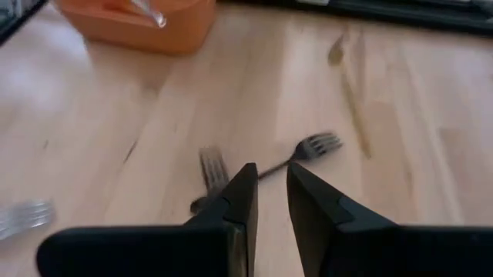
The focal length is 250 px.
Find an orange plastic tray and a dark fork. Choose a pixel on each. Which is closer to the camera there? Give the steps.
Orange plastic tray: at (110, 21), depth: about 31.3 cm
Dark fork: at (320, 143), depth: about 26.3 cm
Depths: 26.3 < 31.3
Closer to the camera: dark fork
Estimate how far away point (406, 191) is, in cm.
24.9
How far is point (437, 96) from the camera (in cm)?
32.1
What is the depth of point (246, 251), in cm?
6.8
